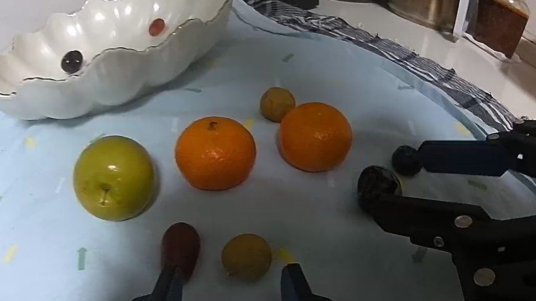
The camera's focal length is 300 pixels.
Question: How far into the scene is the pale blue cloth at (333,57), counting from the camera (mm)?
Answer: Looking through the camera, the pale blue cloth at (333,57) is about 260 mm away.

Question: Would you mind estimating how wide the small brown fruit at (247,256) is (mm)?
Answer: The small brown fruit at (247,256) has a width of 24 mm.

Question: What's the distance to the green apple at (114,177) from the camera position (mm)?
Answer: Seen from the camera, the green apple at (114,177) lies at a depth of 145 mm.

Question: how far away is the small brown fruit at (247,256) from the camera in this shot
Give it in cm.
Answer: Seen from the camera, the small brown fruit at (247,256) lies at a depth of 13.3 cm.

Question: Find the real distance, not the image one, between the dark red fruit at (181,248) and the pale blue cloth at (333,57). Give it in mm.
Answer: The estimated distance from the pale blue cloth at (333,57) to the dark red fruit at (181,248) is 234 mm.

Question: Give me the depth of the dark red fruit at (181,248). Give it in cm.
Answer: The dark red fruit at (181,248) lies at roughly 14.1 cm from the camera.

